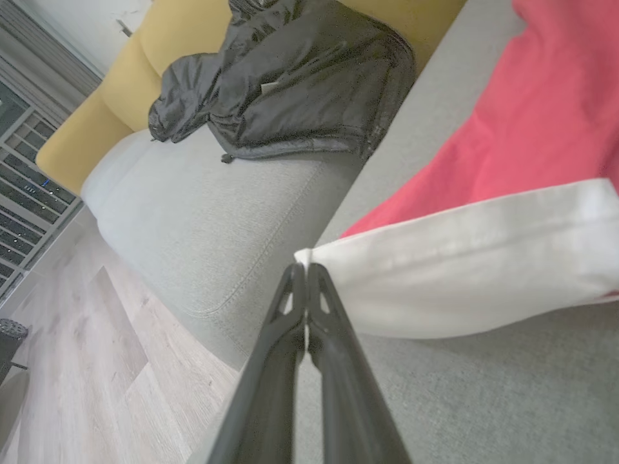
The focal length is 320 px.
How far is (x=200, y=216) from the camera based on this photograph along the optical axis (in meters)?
0.519

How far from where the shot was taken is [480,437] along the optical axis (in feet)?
0.470

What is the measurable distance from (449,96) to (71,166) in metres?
2.664

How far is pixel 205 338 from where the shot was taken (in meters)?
0.446

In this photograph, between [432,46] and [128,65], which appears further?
[128,65]

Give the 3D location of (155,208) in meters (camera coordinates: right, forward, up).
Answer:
(-0.336, 0.679, 0.051)

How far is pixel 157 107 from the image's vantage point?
1001 millimetres

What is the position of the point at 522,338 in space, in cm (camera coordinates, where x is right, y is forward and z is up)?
(10.4, 15.4, -5.2)

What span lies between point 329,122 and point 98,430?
4.100 feet

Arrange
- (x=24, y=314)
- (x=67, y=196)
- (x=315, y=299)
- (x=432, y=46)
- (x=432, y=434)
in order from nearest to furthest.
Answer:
(x=315, y=299) < (x=432, y=434) < (x=432, y=46) < (x=24, y=314) < (x=67, y=196)

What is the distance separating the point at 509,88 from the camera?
220 mm

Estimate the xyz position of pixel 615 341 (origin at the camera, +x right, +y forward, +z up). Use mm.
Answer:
(131, 132, -47)

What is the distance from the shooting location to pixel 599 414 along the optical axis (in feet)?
0.404

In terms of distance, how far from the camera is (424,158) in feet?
0.906

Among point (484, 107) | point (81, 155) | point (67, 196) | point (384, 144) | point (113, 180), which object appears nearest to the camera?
point (484, 107)

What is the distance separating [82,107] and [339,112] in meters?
2.513

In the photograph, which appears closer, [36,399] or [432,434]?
[432,434]

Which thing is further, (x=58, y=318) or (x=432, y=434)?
(x=58, y=318)

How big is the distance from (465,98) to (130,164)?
1263mm

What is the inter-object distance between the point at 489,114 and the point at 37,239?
13.490 feet

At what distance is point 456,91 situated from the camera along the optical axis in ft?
0.980

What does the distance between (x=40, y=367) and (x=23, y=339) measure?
75.9cm

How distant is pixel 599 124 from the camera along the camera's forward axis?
0.160 metres
